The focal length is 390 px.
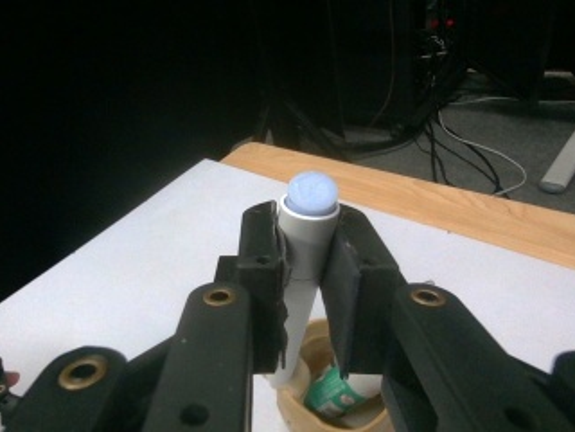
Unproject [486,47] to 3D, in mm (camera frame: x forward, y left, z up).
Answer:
(1727, -849, 723)

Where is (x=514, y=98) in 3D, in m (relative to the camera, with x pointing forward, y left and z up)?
(1.784, -0.999, 0.520)

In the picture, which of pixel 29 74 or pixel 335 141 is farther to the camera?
pixel 335 141

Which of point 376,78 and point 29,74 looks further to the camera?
point 376,78

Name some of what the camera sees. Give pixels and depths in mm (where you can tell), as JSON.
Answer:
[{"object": "cup", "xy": [293, 411], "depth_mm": 227}, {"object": "pale blue cap", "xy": [313, 191]}]

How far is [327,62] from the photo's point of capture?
1.585 meters

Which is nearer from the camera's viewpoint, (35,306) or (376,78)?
(35,306)

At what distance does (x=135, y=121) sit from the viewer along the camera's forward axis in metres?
0.946

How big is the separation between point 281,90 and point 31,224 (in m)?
1.040

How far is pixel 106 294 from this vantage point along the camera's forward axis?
0.435m

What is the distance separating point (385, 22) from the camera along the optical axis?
146.1 cm

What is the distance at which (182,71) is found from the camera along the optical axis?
102.1 cm

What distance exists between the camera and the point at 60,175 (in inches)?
32.62

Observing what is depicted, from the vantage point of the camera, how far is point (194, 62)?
3.444 ft

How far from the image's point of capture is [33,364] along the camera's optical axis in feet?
1.234

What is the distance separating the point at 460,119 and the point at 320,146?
654 millimetres

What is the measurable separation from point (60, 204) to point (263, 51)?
0.956m

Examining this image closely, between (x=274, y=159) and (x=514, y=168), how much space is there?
117.5 cm
